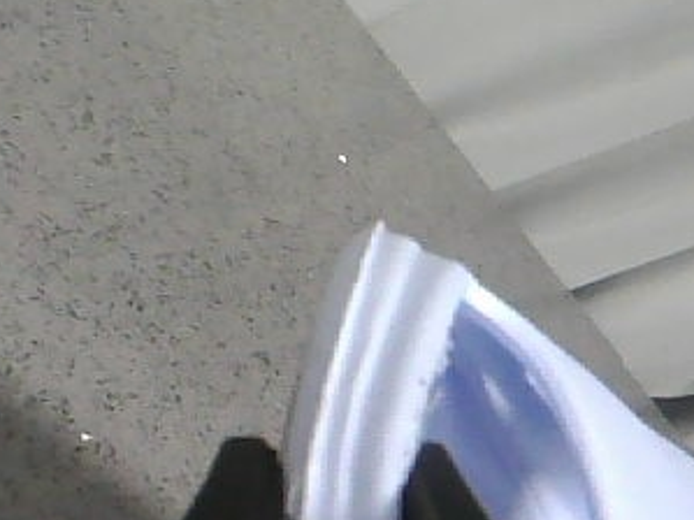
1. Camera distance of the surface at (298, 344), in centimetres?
Around 47.4cm
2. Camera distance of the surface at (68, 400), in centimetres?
Around 34.8cm
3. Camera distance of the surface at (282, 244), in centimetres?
Around 48.5cm
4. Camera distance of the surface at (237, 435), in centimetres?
Around 41.8cm
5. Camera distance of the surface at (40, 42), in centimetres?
Around 38.0cm
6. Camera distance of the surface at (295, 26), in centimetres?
Around 55.3cm
